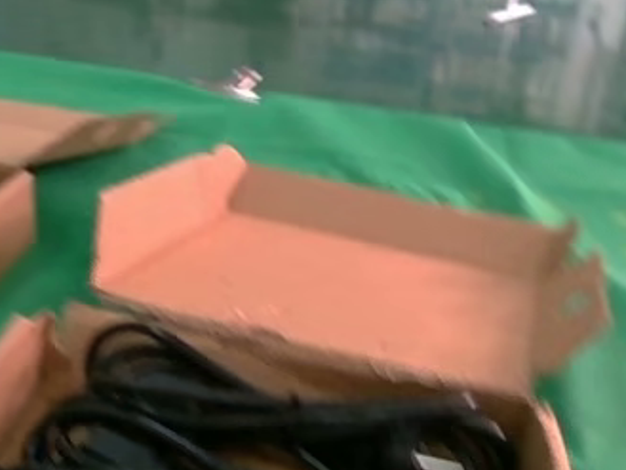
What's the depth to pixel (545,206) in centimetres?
57.3 centimetres

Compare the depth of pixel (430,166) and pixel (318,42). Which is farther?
pixel (318,42)

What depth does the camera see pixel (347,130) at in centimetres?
67.5 centimetres

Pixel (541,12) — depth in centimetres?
367.6 centimetres

